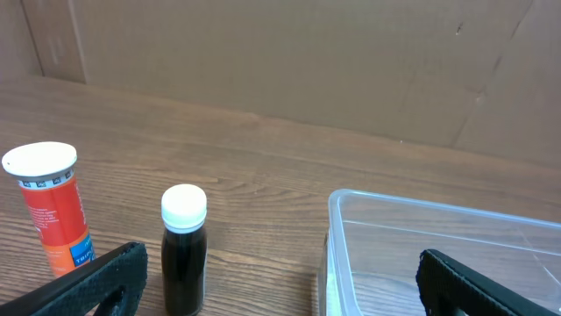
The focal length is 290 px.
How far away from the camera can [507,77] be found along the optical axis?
545 mm

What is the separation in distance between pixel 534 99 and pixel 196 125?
0.67 metres

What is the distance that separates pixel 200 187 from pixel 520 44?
0.61 m

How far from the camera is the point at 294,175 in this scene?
0.44m

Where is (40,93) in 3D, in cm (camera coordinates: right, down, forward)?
(-45.8, -12.4, 53.4)

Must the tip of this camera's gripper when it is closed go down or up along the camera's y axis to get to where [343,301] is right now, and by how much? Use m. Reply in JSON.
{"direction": "down", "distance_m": 0.047}

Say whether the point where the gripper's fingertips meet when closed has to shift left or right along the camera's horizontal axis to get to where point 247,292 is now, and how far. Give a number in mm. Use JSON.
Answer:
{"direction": "left", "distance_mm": 31}

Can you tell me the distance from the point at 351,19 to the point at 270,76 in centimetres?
17.9

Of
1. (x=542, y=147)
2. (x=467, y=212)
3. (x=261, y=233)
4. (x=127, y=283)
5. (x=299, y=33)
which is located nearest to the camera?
(x=127, y=283)

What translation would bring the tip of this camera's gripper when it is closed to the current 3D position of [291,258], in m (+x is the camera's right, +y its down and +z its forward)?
(0.011, 0.072, 0.208)

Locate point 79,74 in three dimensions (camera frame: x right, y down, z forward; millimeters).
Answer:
(-420, -176, 584)

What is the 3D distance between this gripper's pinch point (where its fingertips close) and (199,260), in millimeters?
127

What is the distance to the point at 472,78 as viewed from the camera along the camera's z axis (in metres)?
0.55

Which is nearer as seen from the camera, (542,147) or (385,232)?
(385,232)

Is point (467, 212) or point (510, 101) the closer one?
point (467, 212)

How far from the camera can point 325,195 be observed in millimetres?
408

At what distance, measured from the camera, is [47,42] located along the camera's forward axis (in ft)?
1.82

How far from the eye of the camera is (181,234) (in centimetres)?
18.5

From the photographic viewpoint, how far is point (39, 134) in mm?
419

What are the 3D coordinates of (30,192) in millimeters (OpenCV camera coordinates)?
(-144, 19, 161)

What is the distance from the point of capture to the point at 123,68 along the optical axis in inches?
22.49

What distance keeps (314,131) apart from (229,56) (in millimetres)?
222

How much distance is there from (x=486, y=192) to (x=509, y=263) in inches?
9.72

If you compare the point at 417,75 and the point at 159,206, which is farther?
the point at 417,75

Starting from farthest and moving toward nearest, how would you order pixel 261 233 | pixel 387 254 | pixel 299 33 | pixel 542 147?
pixel 542 147 → pixel 299 33 → pixel 261 233 → pixel 387 254

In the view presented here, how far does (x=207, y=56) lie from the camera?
0.55 metres

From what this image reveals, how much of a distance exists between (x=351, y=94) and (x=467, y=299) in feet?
1.77
